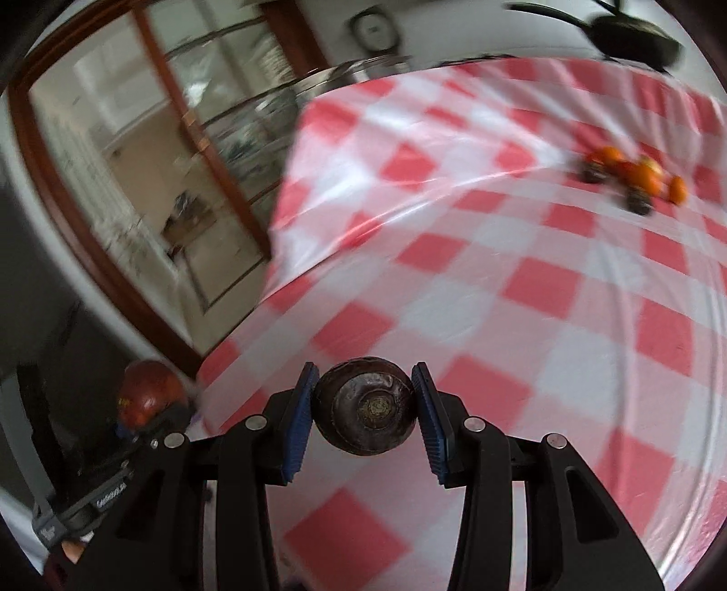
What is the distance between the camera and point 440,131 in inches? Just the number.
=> 11
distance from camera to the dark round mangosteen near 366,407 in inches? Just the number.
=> 4
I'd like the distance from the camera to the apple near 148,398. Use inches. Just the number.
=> 6
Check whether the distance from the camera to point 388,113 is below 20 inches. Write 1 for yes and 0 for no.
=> 1
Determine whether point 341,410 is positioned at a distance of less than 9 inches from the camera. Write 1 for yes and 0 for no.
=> 1
